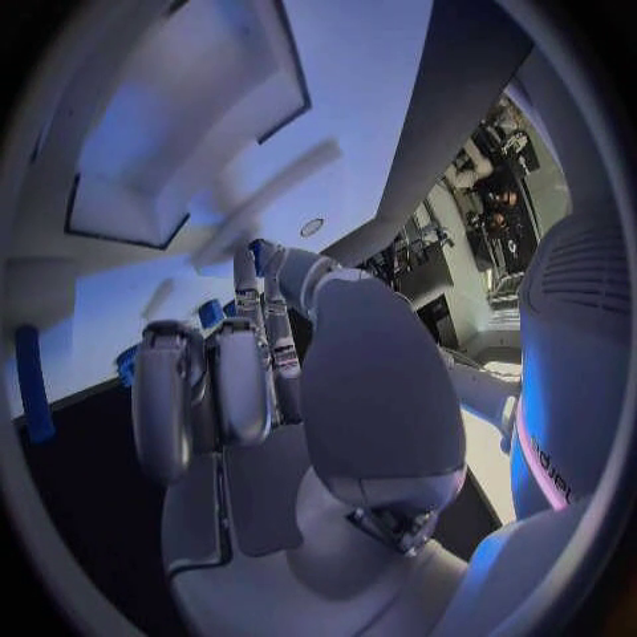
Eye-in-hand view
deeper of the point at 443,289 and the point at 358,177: point at 443,289
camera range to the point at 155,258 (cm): 7.3
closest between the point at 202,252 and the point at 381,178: point at 202,252
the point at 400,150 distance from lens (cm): 11.0
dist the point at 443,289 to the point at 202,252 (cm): 162.6
